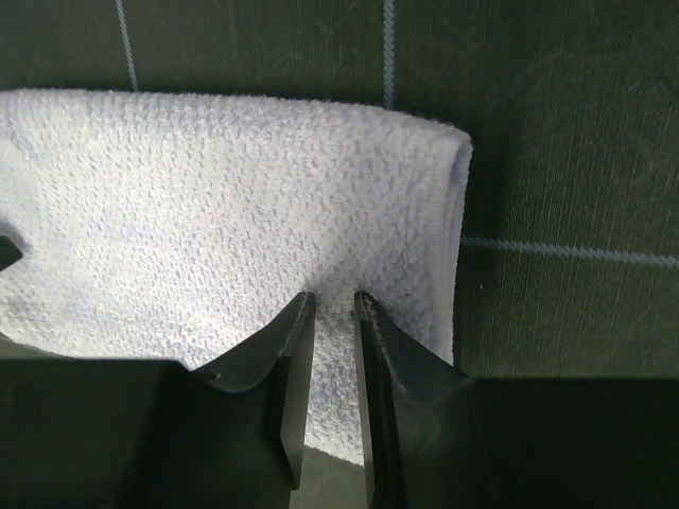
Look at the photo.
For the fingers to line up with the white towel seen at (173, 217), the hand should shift 6.2 centimetres left.
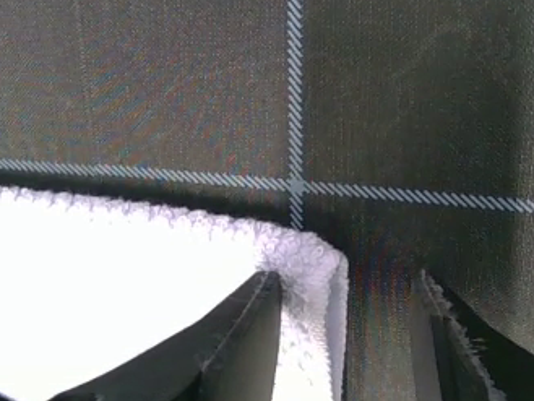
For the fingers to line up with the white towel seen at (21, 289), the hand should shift 8.9 centimetres left.
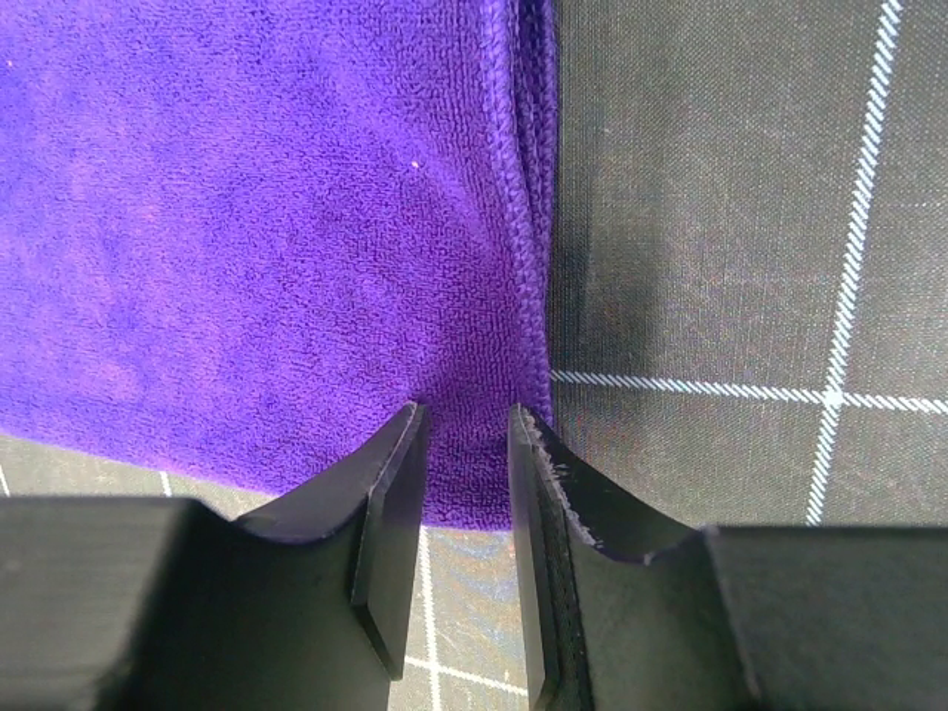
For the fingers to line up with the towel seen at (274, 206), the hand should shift 4.9 centimetres left.
